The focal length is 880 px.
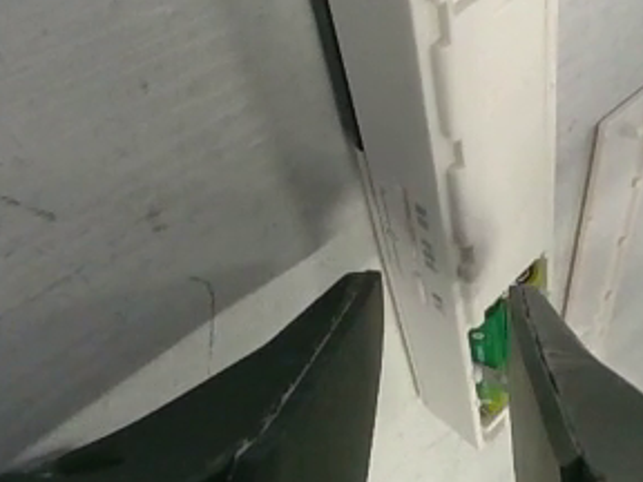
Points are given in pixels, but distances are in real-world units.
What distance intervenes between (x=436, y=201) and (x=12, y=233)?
0.060 metres

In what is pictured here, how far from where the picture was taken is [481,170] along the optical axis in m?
0.136

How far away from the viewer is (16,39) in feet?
0.326

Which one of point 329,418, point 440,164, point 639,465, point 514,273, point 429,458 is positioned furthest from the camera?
point 429,458

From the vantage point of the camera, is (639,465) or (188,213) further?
(188,213)

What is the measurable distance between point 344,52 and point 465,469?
0.629ft

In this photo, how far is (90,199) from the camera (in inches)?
4.66

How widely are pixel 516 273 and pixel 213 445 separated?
9.9 cm

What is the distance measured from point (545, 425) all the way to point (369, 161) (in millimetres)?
70

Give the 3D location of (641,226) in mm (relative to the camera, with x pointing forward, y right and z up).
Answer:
(282, 107, 5)

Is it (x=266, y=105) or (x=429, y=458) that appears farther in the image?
(x=429, y=458)

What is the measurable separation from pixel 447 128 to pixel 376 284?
30mm

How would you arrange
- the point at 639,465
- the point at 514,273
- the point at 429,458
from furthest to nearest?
1. the point at 429,458
2. the point at 514,273
3. the point at 639,465

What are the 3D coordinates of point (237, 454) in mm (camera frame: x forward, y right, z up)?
(78, -7, -18)

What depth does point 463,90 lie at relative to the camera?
0.120 m

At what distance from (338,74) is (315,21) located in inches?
0.46

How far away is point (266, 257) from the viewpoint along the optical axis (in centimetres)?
15.1

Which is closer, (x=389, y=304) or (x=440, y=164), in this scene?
(x=440, y=164)

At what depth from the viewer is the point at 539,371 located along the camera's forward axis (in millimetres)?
98

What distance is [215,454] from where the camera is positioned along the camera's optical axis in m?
0.079

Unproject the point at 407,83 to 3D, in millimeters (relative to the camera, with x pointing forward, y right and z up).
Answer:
(119, 12, 22)

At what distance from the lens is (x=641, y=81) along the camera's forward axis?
21.9 cm

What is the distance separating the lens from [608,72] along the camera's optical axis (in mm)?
202
